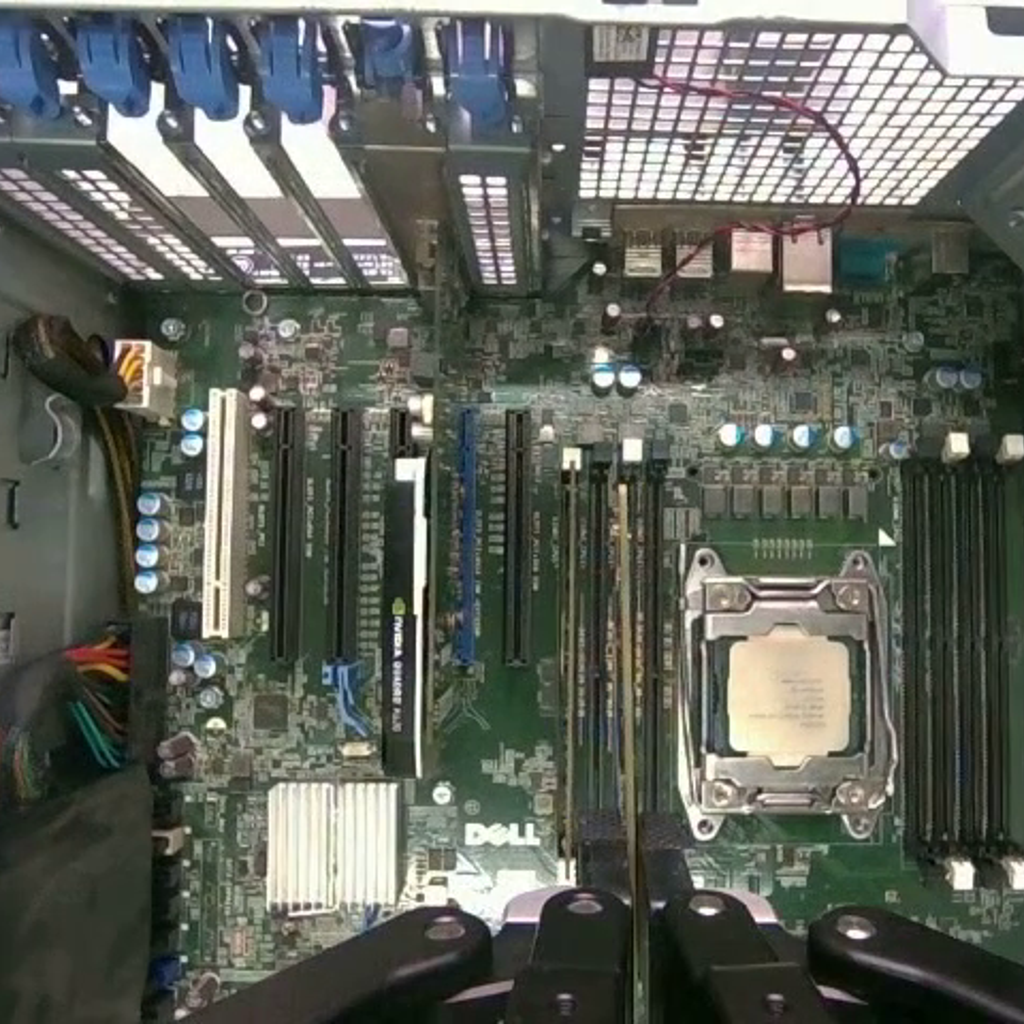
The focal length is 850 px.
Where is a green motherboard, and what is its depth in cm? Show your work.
Location: (709, 406)
Opposite edges: (203, 650), (915, 614)
Apparent size = √((915 − 203)² + (650 − 614)²) = 713 px
True size ≈ 25.4 cm
Distance = focal length × true size / apparent size = 850 × 25.4 / 713 = 30.3 cm
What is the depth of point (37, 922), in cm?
21.2
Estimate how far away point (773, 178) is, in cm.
25.7
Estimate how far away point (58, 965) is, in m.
0.221
